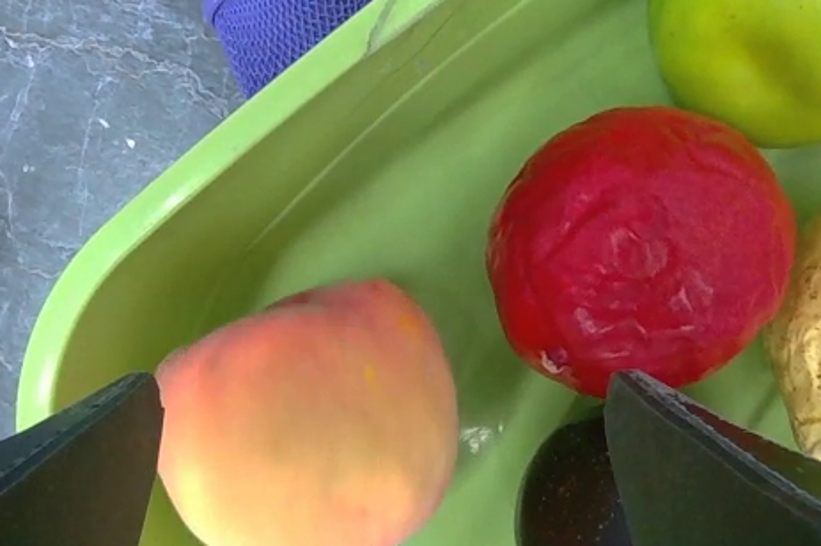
Q: So that the arms' paths don't cross, which object should the right-hand arm in the image handle, the peach-orange fruit located at (307, 429) or the red fruit located at (641, 247)?
1. the red fruit 2. the peach-orange fruit
A: 1
Q: Which direction word would mislead someone about where the peach-orange fruit located at (307, 429) is relative to the dark plum, right or left?
1. left 2. right
A: 2
Q: Which thirds line could the red fruit located at (641, 247) reach without crossing the centre of the frame: left or right?
1. right 2. left
A: 1
Q: If the gripper is at the image centre, which way, left or right, must it move in the image to reach the dark plum?
1. left 2. right
A: 2
